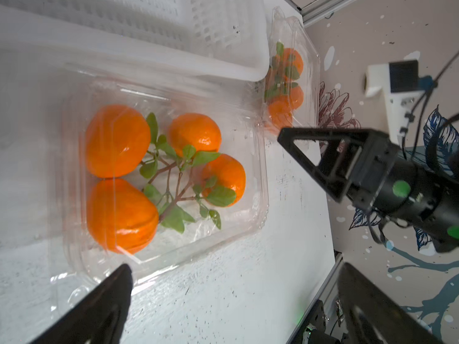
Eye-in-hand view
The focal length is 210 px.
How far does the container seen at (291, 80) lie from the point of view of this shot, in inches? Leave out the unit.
15.9
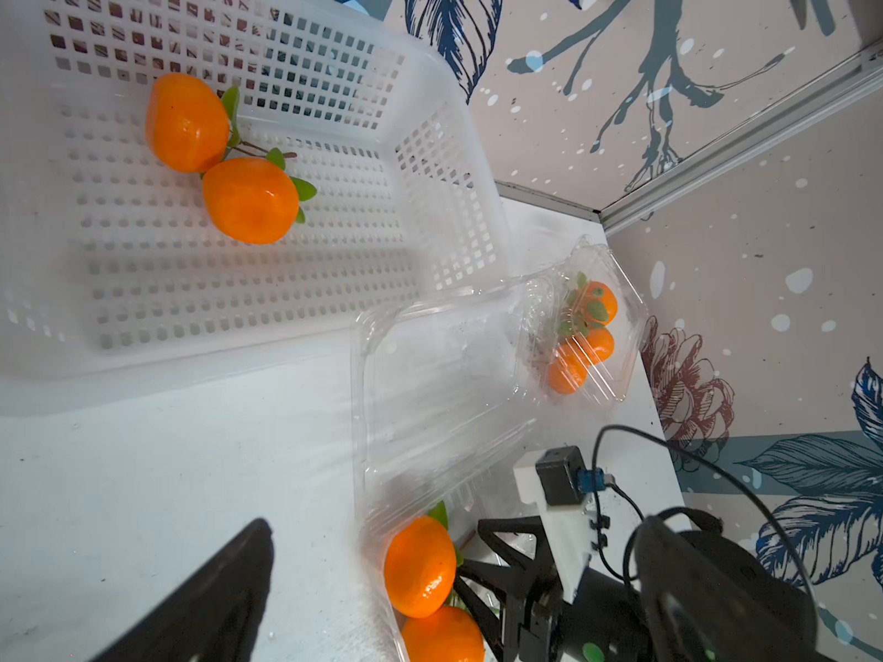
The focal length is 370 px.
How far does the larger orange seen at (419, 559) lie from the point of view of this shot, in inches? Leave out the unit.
10.7
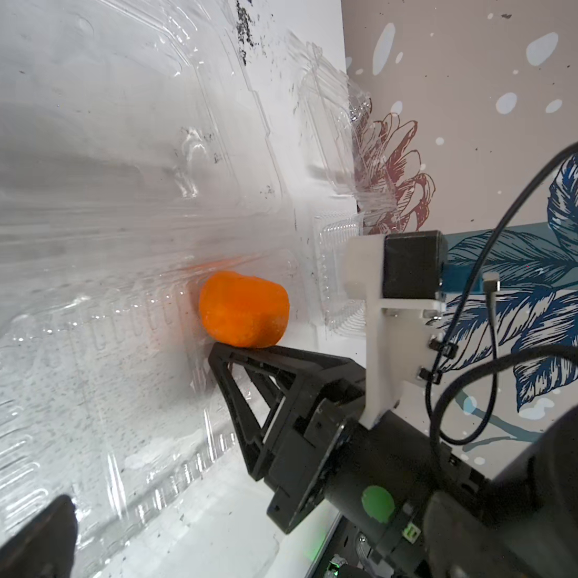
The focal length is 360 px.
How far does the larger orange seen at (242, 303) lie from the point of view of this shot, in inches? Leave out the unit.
8.6
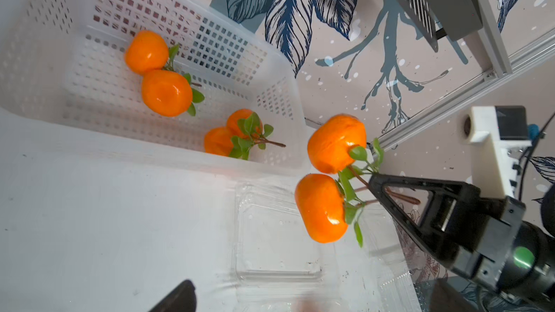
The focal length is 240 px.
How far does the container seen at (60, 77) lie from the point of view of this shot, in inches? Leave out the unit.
11.4
